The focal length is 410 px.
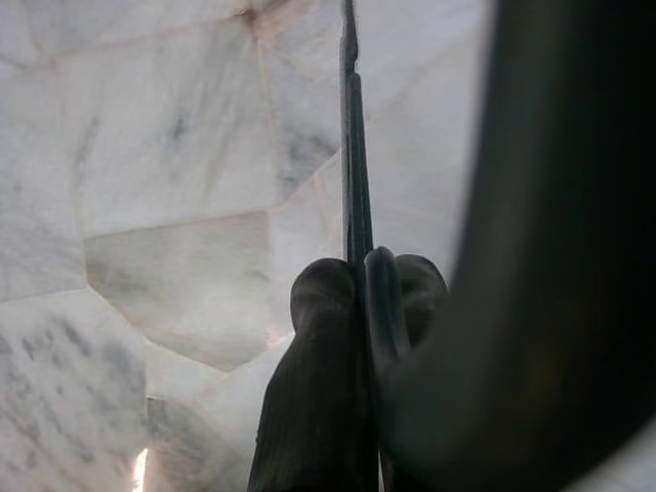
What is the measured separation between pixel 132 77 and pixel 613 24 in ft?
2.306

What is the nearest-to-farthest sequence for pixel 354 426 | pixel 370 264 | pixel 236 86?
pixel 354 426 → pixel 370 264 → pixel 236 86

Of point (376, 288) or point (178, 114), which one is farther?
point (178, 114)

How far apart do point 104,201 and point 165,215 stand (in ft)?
0.378

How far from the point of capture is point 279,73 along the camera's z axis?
0.596 meters

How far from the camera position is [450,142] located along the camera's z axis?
563 millimetres

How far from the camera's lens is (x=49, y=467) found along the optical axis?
74.4 cm

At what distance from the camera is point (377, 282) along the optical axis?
8.7 centimetres

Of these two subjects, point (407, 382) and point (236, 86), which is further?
point (236, 86)

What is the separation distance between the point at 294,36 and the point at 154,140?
270mm

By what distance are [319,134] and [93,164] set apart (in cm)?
38.2

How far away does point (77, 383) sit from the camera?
2.328 feet

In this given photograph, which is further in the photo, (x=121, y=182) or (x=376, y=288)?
(x=121, y=182)

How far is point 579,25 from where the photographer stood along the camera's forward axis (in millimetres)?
80

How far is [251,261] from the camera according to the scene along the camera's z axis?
63.8cm

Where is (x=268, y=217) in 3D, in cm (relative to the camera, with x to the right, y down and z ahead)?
(-9.3, -4.6, 62.3)

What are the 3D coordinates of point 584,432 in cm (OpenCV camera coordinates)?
(4.7, 3.4, 7.7)

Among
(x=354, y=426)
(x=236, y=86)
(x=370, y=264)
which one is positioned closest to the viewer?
(x=354, y=426)

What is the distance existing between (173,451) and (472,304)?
0.762 meters

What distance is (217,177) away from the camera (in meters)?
0.633

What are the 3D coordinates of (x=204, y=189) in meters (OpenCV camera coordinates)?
(-0.194, -0.092, 0.640)

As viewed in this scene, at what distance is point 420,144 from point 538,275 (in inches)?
20.50

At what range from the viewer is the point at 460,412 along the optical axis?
0.074 metres
